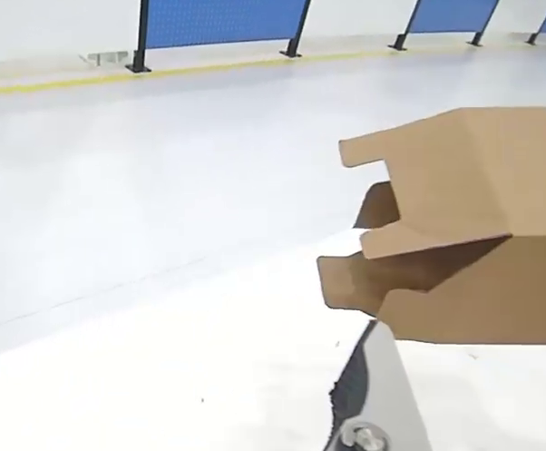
What distance is point (x=131, y=41) from the camera at?
Answer: 289 cm
At what distance from the camera does the pale floor at (x=24, y=197) appear?
Answer: 165 cm
Tell me the distance between the pale floor at (x=24, y=197) and point (x=2, y=177).
Answer: 19 cm
Determine the distance from point (x=71, y=163) to point (x=205, y=316).
Answer: 173 cm
